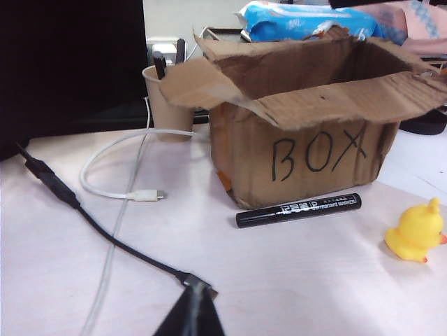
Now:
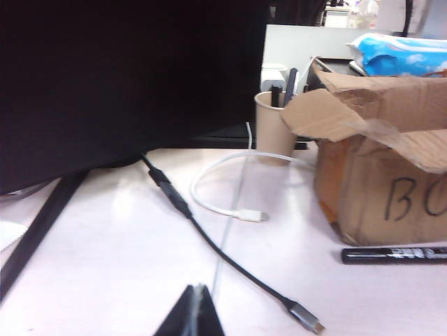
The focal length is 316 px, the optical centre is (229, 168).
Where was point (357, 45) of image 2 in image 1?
[243, 13]
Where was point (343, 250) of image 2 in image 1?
[237, 215]
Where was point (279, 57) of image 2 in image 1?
[173, 29]
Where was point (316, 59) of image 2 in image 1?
[207, 29]
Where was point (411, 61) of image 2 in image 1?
[289, 27]
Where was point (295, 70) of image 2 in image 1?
[183, 41]
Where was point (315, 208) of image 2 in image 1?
[214, 179]
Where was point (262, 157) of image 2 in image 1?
[161, 135]
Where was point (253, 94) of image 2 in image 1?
[141, 69]
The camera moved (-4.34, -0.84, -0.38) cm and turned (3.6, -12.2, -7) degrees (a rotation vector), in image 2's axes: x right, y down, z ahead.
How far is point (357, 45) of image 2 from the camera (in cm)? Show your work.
Same point in image 1: (243, 13)
Lens distortion: small
Without the rotation = (243, 13) rotated by (-3.6, 12.2, 7) degrees = (329, 39)
Disparity in x = 329 - 357 = -28 px
Pixels from centre = 329 - 229 = 100 px
Depth = (focal length * move right - pixels from centre * move ahead) / disparity = (316 * (-4.34) - 100 * (-0.38)) / (-28) = (-1371.44 - (-38)) / (-28) = -1333.44 / (-28) = 47.6 cm
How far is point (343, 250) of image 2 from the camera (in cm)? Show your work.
Same point in image 1: (237, 215)
Lens distortion: small
Without the rotation = (237, 215) rotated by (-3.6, 12.2, 7) degrees = (299, 242)
Disparity in x = 299 - 343 = -44 px
Pixels from centre = 299 - 229 = 70 px
Depth = (focal length * move right - pixels from centre * move ahead) / disparity = (316 * (-4.34) - 70 * (-0.38)) / (-44) = (-1371.44 - (-26.6)) / (-44) = -1344.84 / (-44) = 30.6 cm
